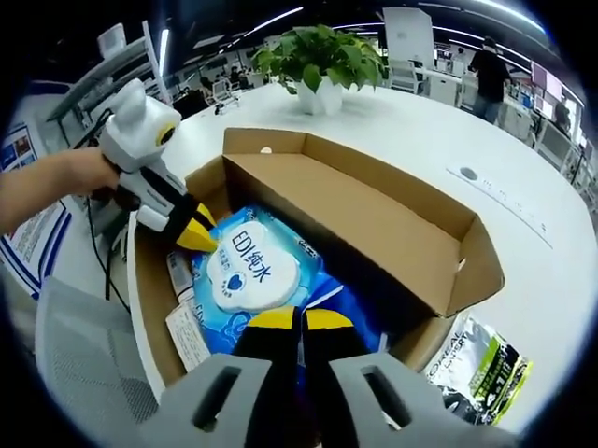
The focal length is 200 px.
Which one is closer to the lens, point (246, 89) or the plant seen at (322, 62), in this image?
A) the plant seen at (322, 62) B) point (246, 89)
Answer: A) the plant seen at (322, 62)
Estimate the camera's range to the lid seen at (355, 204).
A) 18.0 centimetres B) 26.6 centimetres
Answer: A) 18.0 centimetres
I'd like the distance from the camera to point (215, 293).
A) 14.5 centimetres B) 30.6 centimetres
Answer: A) 14.5 centimetres
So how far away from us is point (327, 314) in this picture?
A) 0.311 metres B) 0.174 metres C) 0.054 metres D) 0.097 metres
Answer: D) 0.097 metres
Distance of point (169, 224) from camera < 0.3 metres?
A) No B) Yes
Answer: B) Yes
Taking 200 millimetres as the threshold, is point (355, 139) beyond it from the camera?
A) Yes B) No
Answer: A) Yes
